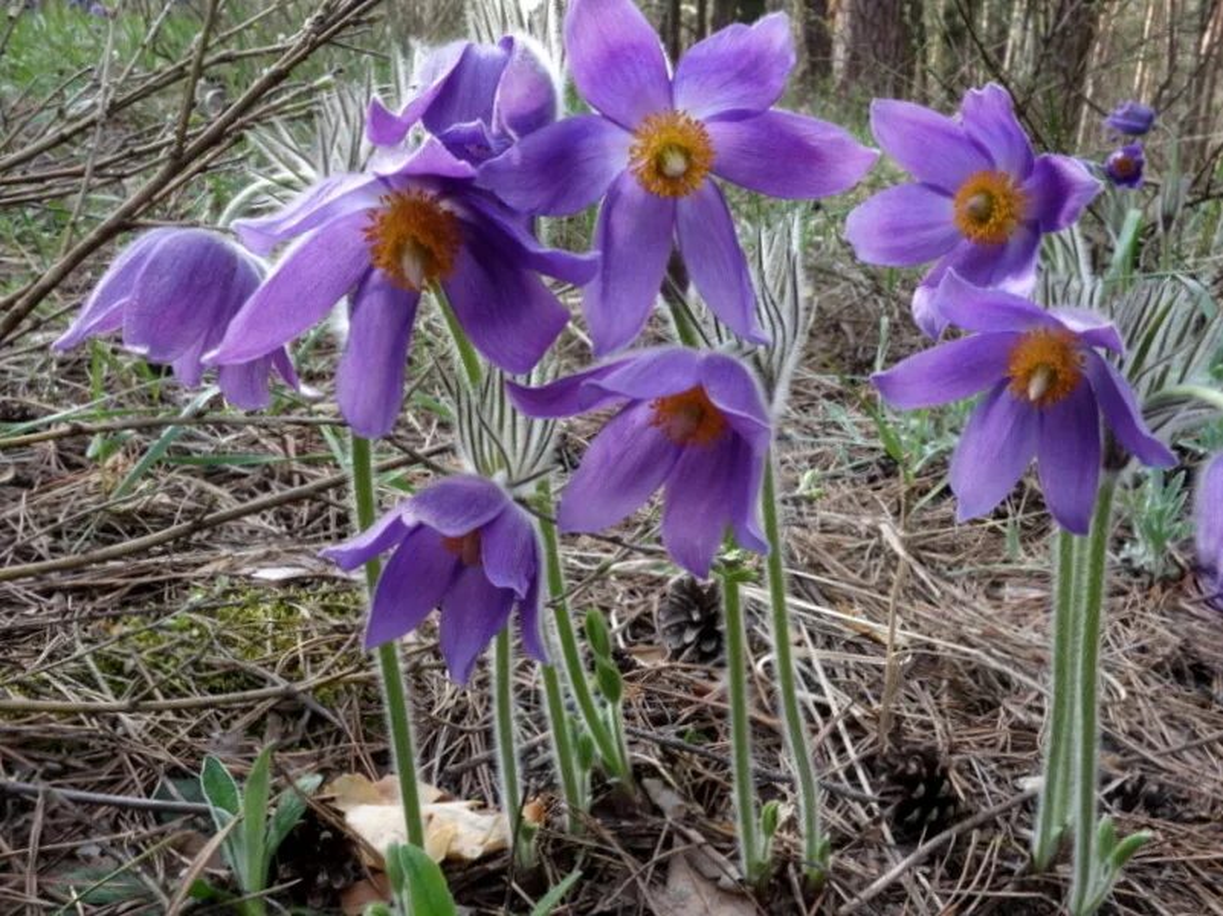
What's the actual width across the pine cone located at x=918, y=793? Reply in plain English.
That'd be about 2.7 cm.

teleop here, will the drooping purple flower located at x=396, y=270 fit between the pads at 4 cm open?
No.

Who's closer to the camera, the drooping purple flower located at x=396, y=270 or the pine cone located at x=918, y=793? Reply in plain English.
The drooping purple flower is nearer.

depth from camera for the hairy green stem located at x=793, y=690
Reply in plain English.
Close to 45.5 cm.

